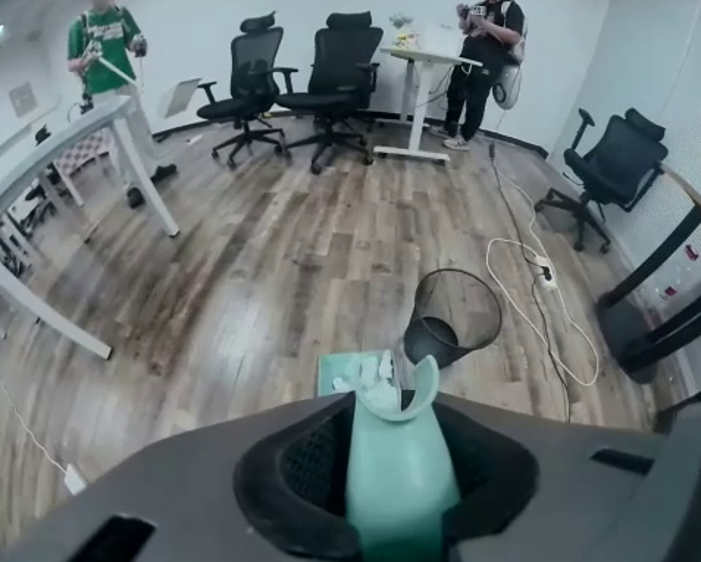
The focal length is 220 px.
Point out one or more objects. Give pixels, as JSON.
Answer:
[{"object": "teal dustpan handle", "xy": [401, 483]}]

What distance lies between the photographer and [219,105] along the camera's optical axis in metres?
1.340

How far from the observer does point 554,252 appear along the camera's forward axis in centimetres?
96.6

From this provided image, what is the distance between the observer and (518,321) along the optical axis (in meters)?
0.736

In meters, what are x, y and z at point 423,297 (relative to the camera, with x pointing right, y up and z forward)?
(0.221, -0.052, 0.640)

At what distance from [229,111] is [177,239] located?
3.256 feet

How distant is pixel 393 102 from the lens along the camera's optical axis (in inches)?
80.75

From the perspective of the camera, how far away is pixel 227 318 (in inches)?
31.09

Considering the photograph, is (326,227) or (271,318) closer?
(271,318)

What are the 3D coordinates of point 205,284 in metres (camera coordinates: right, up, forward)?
(-0.626, -0.015, 0.883)

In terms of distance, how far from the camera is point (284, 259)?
3.111 feet

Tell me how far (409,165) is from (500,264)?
100.0 centimetres

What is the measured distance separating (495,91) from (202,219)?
252.7 cm

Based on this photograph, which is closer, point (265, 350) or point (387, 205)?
point (265, 350)

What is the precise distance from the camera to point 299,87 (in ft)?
6.736

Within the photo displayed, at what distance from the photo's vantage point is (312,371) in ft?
2.218

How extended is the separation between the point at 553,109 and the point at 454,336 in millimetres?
3005

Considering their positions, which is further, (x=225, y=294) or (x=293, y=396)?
(x=225, y=294)
